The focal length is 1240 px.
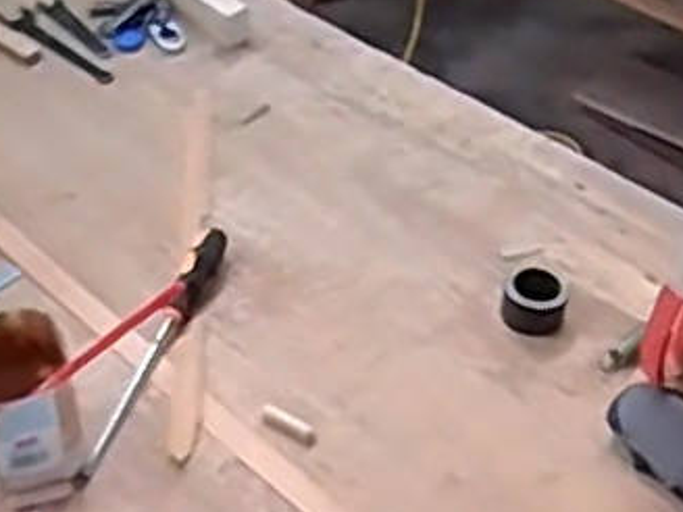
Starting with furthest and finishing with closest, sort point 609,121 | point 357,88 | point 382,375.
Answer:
point 609,121 → point 357,88 → point 382,375

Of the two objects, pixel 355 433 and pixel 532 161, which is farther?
pixel 532 161

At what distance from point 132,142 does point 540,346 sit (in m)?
0.38

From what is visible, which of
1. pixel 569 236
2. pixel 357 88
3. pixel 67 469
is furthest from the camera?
pixel 357 88

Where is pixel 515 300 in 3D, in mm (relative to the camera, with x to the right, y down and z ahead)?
(125, 32, 894)

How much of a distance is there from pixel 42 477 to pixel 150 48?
0.48m

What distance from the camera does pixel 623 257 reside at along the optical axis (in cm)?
95.7

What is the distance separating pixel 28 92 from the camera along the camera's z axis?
1075mm

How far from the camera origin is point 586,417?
843 millimetres

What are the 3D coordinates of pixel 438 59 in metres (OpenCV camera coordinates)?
(0.200, -0.407, 2.573)

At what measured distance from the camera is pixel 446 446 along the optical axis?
0.83m

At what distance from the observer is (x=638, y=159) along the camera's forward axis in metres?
2.13

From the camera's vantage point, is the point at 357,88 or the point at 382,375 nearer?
the point at 382,375

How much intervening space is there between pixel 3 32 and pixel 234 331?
1.378 ft

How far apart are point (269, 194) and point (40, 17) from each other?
32.2 centimetres

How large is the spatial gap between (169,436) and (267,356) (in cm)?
9.4

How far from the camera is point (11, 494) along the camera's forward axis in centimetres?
76.7

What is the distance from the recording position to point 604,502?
0.80 m

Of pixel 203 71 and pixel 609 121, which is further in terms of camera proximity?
pixel 609 121

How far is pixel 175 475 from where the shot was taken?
0.80 m

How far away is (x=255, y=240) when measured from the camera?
94.5 centimetres

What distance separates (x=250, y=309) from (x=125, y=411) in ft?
0.40

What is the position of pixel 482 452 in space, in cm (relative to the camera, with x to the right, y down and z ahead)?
(9.3, 13.0, 82.3)
